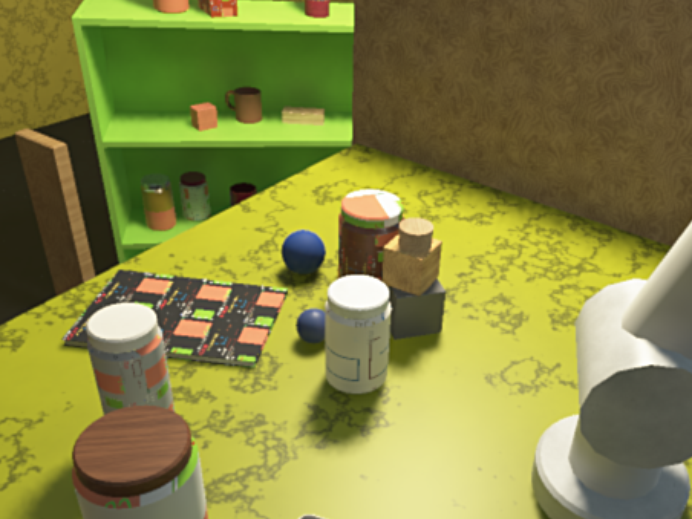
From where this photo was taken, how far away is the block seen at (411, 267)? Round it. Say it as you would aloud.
eighty-two centimetres
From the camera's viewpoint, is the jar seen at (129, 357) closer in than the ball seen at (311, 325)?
yes
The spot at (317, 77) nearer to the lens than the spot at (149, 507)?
no
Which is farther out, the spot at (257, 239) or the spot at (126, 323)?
the spot at (257, 239)
